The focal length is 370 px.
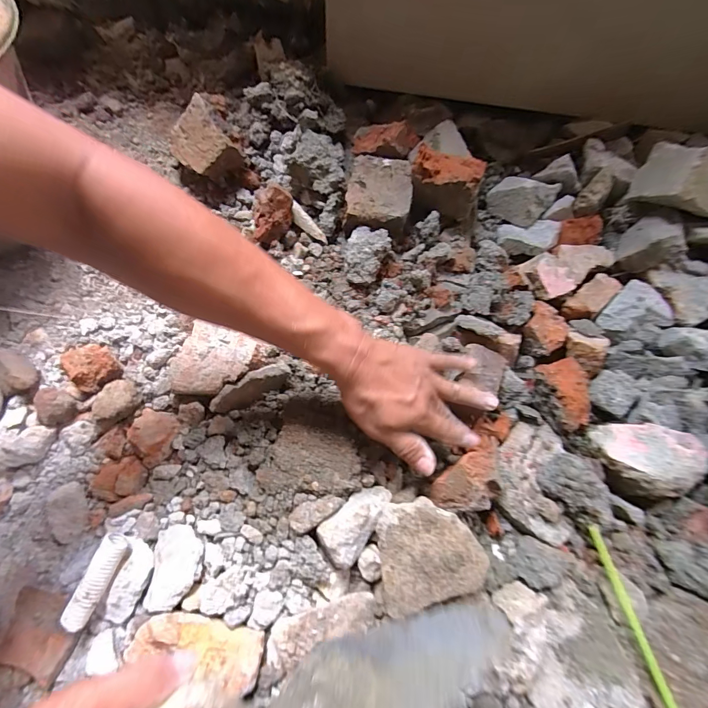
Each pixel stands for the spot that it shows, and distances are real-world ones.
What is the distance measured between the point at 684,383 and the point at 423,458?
0.300m

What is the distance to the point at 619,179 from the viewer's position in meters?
0.455

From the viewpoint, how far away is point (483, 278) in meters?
0.427

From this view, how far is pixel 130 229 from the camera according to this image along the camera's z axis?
218 mm

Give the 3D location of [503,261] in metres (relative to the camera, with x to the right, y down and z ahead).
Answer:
(0.184, -0.114, 0.456)

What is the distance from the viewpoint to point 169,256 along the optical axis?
0.231 meters

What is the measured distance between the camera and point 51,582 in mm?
327

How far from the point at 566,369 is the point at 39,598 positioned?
0.532 metres

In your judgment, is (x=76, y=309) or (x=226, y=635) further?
(x=76, y=309)

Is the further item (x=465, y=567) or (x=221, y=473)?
(x=221, y=473)

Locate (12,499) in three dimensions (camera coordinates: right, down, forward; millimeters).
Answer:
(-322, 138, 350)

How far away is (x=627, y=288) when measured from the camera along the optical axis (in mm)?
423

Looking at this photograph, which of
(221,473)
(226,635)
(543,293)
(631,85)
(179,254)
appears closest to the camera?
(179,254)

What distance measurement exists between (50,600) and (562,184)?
0.701 metres

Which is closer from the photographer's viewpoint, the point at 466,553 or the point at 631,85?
the point at 466,553

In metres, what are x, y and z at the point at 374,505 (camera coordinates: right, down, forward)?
(0.019, 0.139, 0.342)

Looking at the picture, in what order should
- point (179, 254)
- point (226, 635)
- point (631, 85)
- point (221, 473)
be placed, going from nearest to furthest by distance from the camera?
point (179, 254) → point (226, 635) → point (221, 473) → point (631, 85)

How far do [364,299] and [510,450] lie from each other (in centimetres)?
22.8

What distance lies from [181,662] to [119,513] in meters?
0.157

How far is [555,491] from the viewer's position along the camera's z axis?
342 mm

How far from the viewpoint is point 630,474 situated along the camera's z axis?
338mm

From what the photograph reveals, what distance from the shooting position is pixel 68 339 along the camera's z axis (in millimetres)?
427

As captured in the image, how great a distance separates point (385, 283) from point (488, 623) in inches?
12.44
